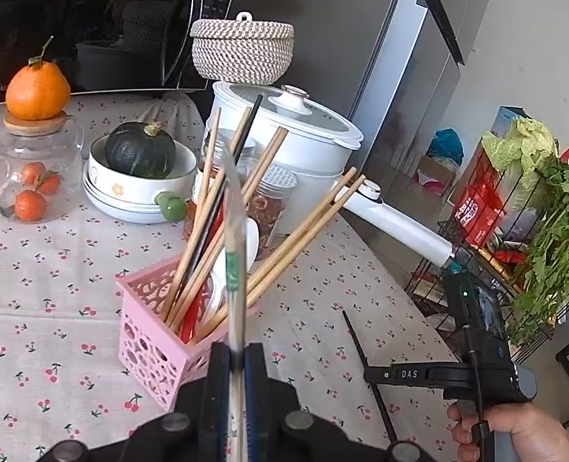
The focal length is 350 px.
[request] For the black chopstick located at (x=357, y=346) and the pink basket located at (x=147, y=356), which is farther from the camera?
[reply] the black chopstick
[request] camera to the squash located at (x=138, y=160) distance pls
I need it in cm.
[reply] around 39.6 centimetres
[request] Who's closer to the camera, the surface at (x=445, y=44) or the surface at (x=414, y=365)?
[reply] the surface at (x=414, y=365)
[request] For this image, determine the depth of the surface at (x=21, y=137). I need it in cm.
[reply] around 30.0 centimetres
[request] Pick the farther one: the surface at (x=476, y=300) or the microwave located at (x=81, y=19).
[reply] the microwave located at (x=81, y=19)
